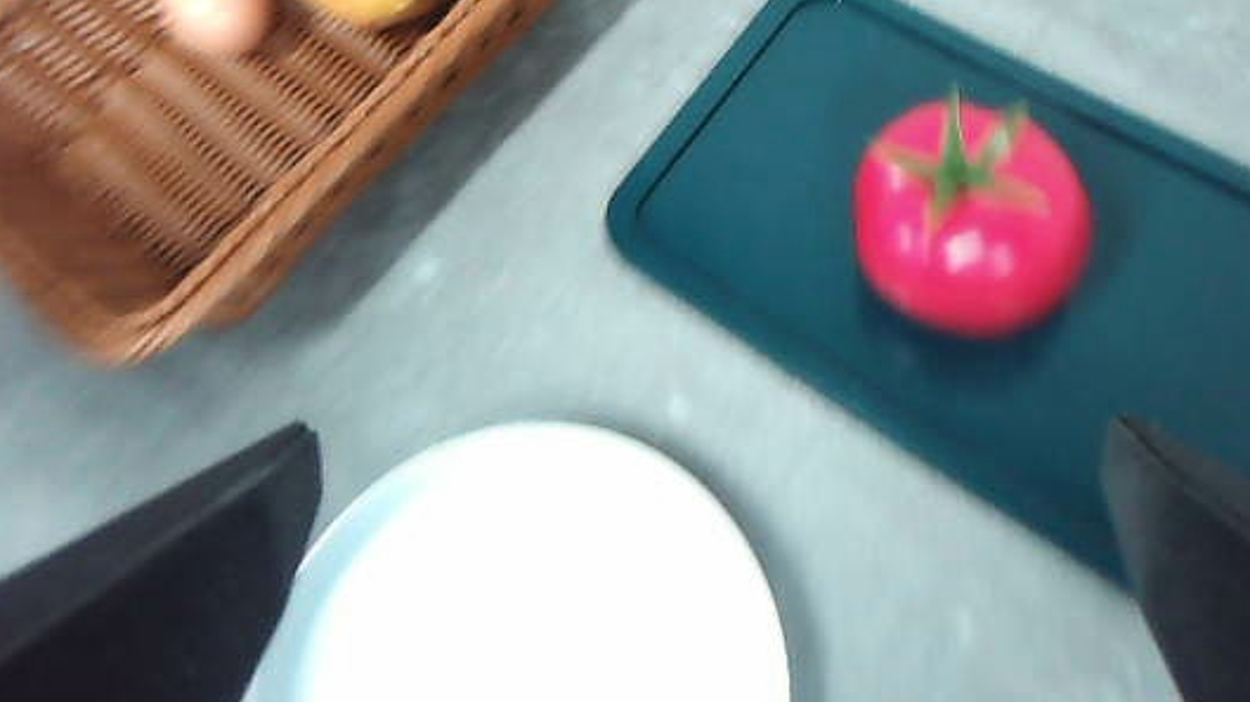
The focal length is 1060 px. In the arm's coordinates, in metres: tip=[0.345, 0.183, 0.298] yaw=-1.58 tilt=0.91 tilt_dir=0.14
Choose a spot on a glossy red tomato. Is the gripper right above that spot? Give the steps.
Glossy red tomato: at (972, 211)
Spot straight below the gripper: (864, 695)
Error right in the picture ≈ 0.049 m
Error up in the picture ≈ 0.134 m
Picture right, in the arm's axes = (cos(yaw), sin(yaw)) = (cos(-1.58), sin(-1.58)) = (-0.009, -1.000)
Picture up, in the arm's axes = (-sin(yaw), cos(yaw)) = (1.000, -0.009)
Move = error right * picture right + error up * picture up = 0.049 * (-0.009, -1.000) + 0.134 * (1.000, -0.009) = (0.134, -0.050) m
Target = tip + move = (0.345, 0.183) + (0.134, -0.050) = (0.479, 0.133) m
Distance to move = sqrt(0.134^2 + (-0.050)^2) = 0.143 m
Lined up (within 0.02 m)? 0.143 >= 0.02, so no
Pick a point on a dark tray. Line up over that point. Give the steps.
Dark tray: at (1229, 306)
Spot straight below the gripper: (864, 695)
Error right in the picture ≈ 0.140 m
Error up in the picture ≈ 0.125 m
Picture right, in the arm's axes = (cos(yaw), sin(yaw)) = (cos(-1.58), sin(-1.58)) = (-0.009, -1.000)
Picture up, in the arm's axes = (-sin(yaw), cos(yaw)) = (1.000, -0.009)
Move = error right * picture right + error up * picture up = 0.140 * (-0.009, -1.000) + 0.125 * (1.000, -0.009) = (0.124, -0.141) m
Target = tip + move = (0.345, 0.183) + (0.124, -0.141) = (0.469, 0.042) m
Distance to move = sqrt(0.124^2 + (-0.141)^2) = 0.188 m
Lined up before moving (within 0.02 m)? 0.188 >= 0.02, so no
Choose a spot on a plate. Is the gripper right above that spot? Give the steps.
Plate: at (537, 596)
Spot straight below the gripper: (864, 695)
Error right in the picture ≈ -0.112 m
Error up in the picture ≈ 0.032 m
Picture right, in the arm's axes = (cos(yaw), sin(yaw)) = (cos(-1.58), sin(-1.58)) = (-0.009, -1.000)
Picture up, in the arm's axes = (-sin(yaw), cos(yaw)) = (1.000, -0.009)
Move = error right * picture right + error up * picture up = -0.112 * (-0.009, -1.000) + 0.032 * (1.000, -0.009) = (0.033, 0.112) m
Target = tip + move = (0.345, 0.183) + (0.033, 0.112) = (0.378, 0.295) m
Distance to move = sqrt(0.033^2 + 0.112^2) = 0.117 m
Lined up (within 0.02 m)? 0.117 >= 0.02, so no
